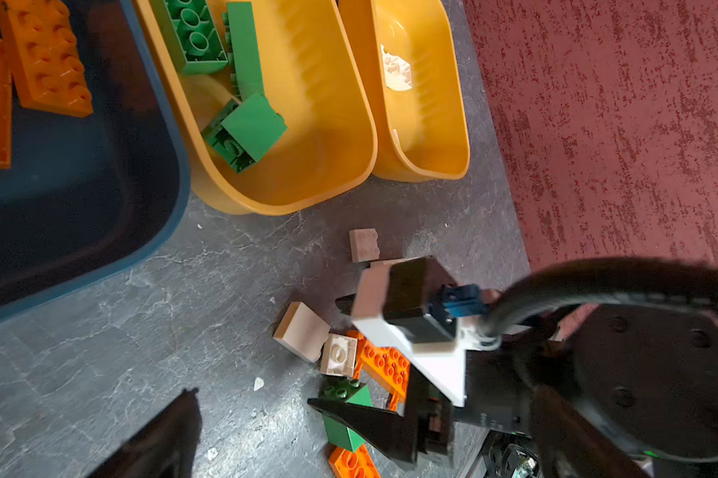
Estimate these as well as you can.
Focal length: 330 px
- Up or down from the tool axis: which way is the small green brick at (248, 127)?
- up
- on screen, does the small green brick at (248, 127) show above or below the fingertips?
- above
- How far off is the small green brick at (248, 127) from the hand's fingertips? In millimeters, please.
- approx 183 mm
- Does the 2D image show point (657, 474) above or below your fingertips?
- below
